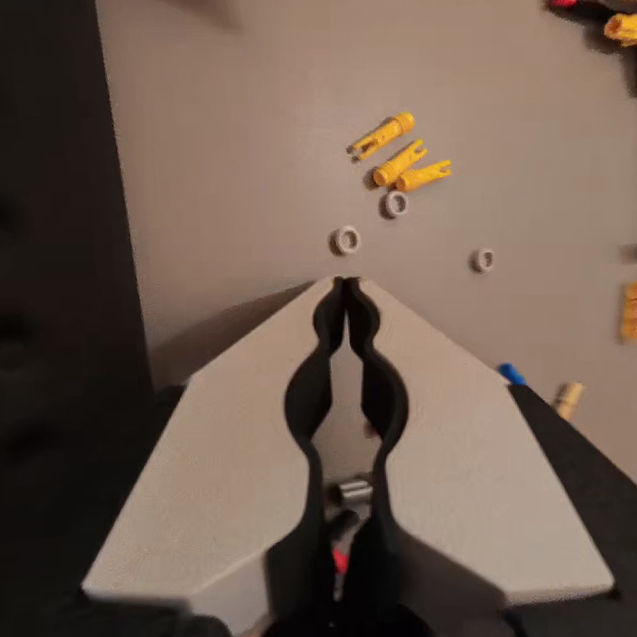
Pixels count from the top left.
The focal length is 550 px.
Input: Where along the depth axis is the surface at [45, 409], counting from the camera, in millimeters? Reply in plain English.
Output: The surface at [45, 409] appears at a camera distance of 110 millimeters.
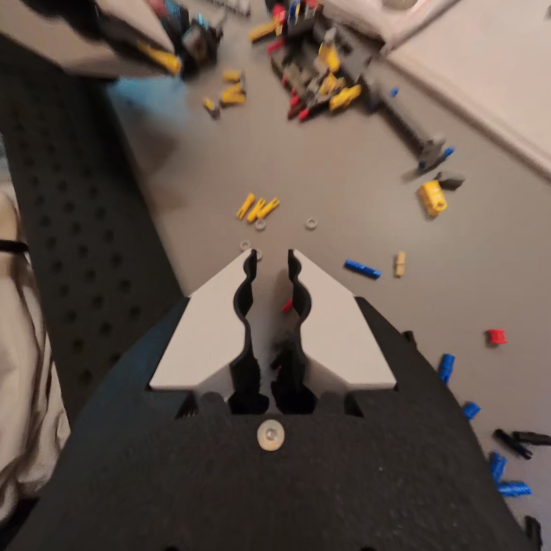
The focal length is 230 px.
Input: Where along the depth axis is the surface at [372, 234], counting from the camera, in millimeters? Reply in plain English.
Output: The surface at [372, 234] appears at a camera distance of 164 millimeters.
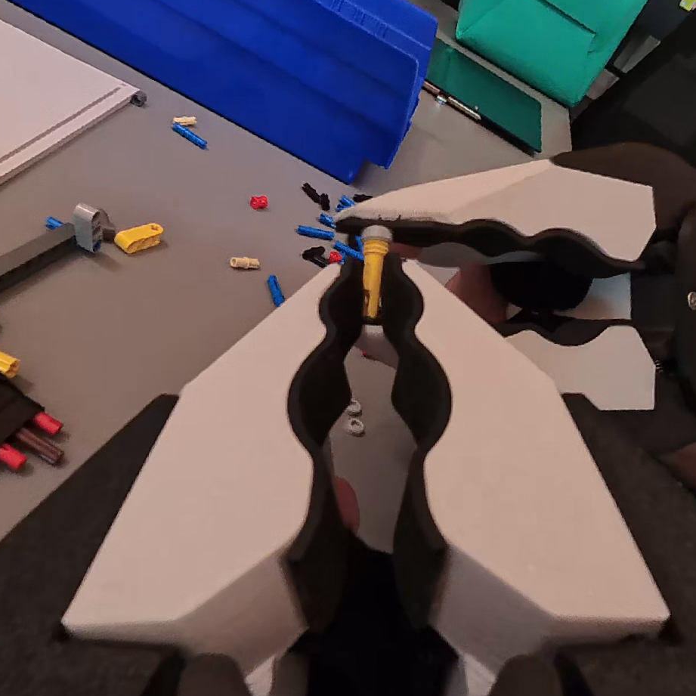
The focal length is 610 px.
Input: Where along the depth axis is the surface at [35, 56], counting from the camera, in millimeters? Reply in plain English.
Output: The surface at [35, 56] appears at a camera distance of 375 millimeters.
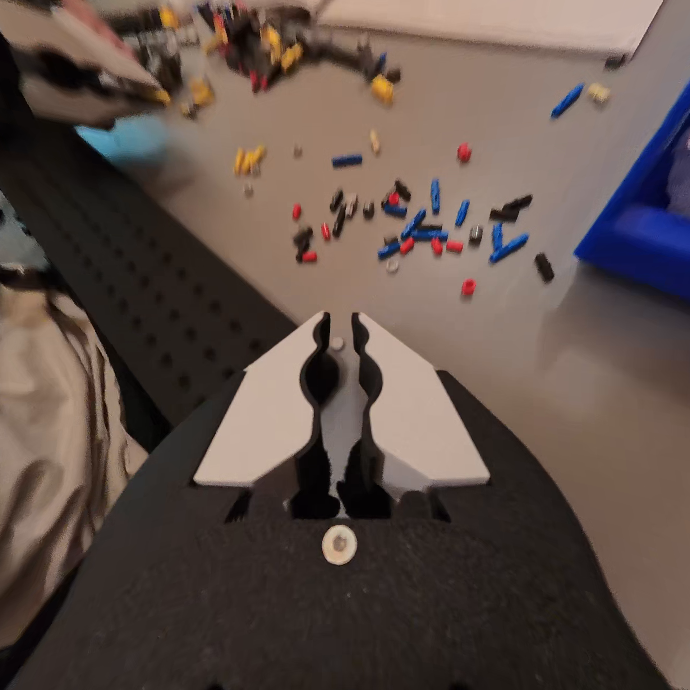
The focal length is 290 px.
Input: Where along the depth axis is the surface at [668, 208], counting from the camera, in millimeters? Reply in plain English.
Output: The surface at [668, 208] appears at a camera distance of 152 millimeters.
